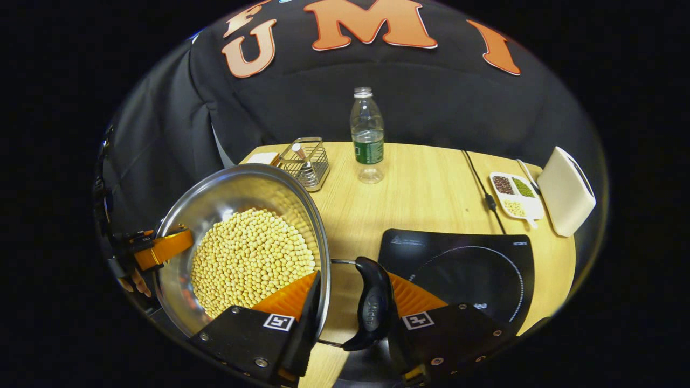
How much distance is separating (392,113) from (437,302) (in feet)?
1.589

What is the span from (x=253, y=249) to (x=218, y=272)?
70mm

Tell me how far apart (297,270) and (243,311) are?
0.363 feet

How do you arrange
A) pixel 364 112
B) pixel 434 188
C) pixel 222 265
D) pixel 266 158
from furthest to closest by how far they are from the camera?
pixel 266 158
pixel 434 188
pixel 364 112
pixel 222 265

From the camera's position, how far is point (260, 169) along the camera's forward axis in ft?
0.567

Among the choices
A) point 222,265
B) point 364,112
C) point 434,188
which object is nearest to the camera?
point 222,265

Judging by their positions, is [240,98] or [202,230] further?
[240,98]

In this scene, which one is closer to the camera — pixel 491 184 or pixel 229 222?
pixel 229 222

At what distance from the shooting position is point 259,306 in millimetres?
76

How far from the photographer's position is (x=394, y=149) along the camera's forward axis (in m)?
0.427

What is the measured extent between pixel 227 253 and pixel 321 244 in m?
0.159

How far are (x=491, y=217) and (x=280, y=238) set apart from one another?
351 millimetres

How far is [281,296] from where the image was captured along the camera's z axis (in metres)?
0.094

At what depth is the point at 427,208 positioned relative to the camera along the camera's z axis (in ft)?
0.914

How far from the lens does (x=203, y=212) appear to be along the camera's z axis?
184 millimetres

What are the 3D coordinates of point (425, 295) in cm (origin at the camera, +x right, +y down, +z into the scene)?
(5.2, 7.2, 8.8)

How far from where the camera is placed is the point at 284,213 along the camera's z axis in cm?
20.1

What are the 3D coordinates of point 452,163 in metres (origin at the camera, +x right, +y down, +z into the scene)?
(0.254, -0.094, 0.351)

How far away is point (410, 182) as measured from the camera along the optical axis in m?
0.336

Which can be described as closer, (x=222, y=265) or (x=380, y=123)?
(x=222, y=265)

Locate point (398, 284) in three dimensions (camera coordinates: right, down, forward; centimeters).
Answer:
(3.9, 7.3, 10.9)

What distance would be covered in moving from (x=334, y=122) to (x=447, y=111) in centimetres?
34.7

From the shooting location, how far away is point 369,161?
0.302 meters
